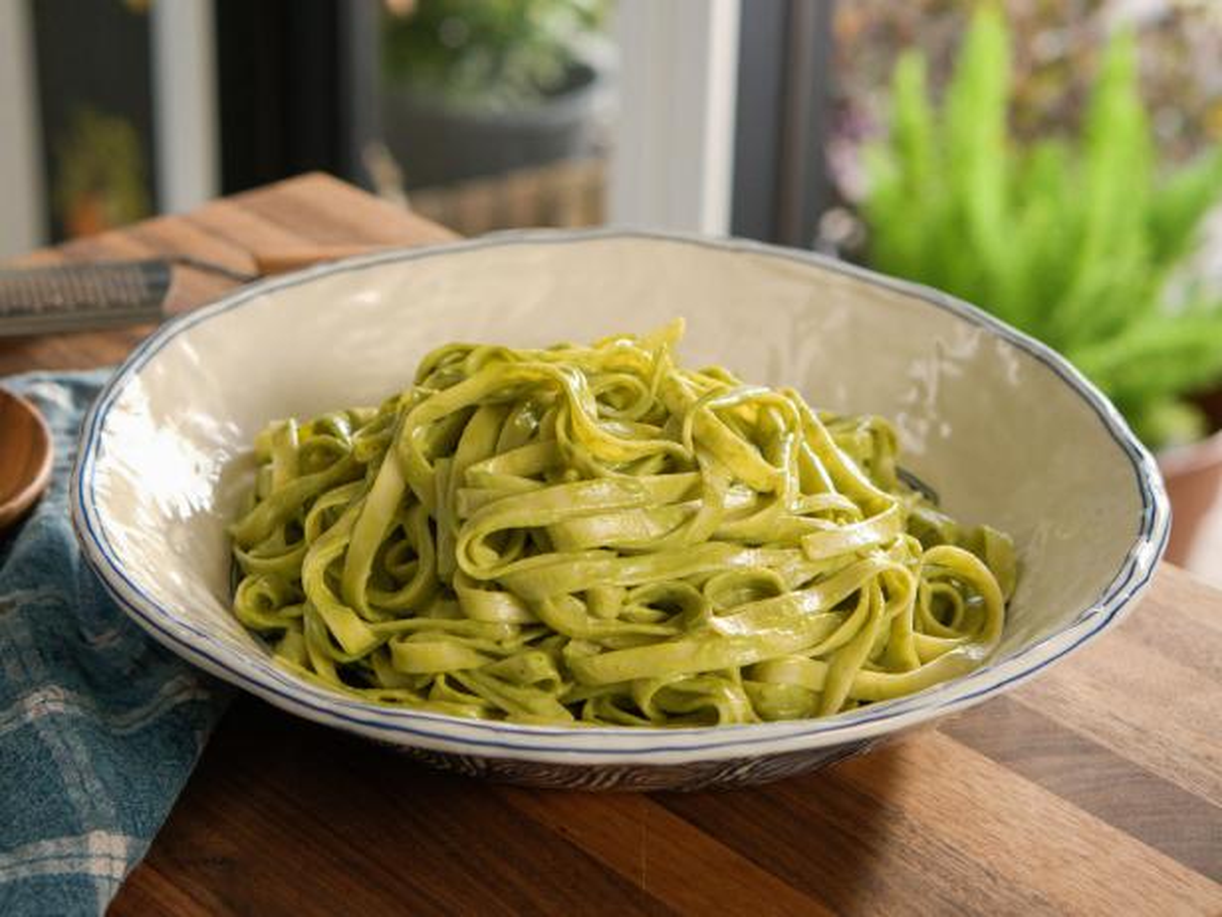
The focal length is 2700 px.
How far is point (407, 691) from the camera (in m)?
0.667
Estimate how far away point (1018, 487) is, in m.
0.748
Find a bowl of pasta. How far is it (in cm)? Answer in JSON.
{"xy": [611, 509], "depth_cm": 67.0}
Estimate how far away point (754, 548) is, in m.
0.676
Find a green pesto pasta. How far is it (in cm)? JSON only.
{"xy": [606, 548], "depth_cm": 67.1}
